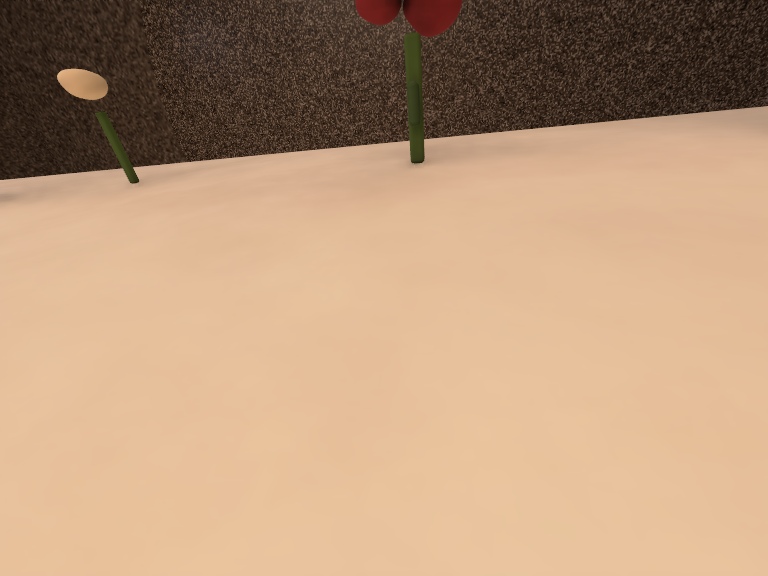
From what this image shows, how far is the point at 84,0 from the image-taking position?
4222 millimetres

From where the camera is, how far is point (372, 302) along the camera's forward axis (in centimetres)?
17.7

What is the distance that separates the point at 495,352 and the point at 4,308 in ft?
1.07

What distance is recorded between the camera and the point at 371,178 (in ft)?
1.56

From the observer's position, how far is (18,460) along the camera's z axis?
0.11m

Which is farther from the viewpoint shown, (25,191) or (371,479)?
(25,191)

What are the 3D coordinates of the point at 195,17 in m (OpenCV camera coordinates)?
(-2.511, -3.604, 4.145)

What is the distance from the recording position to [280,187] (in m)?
0.49

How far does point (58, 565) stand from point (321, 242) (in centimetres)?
21.8

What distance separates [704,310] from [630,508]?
0.11 m

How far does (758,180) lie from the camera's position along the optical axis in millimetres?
287

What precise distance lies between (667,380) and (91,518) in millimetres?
194

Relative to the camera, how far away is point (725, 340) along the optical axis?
12.6 centimetres

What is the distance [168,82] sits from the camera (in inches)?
181.28

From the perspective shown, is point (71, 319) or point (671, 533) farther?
point (71, 319)

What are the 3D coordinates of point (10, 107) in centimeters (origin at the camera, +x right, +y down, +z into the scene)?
(-595.3, -287.7, 495.9)

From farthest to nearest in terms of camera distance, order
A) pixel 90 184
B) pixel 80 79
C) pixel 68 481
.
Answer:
pixel 90 184 > pixel 80 79 > pixel 68 481

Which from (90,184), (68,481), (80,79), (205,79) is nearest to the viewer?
(68,481)

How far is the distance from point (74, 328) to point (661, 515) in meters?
0.28

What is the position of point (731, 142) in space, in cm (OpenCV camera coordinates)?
(48.4, -20.3, 43.4)

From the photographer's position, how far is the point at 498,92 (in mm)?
4101

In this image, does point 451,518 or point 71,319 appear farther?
point 71,319
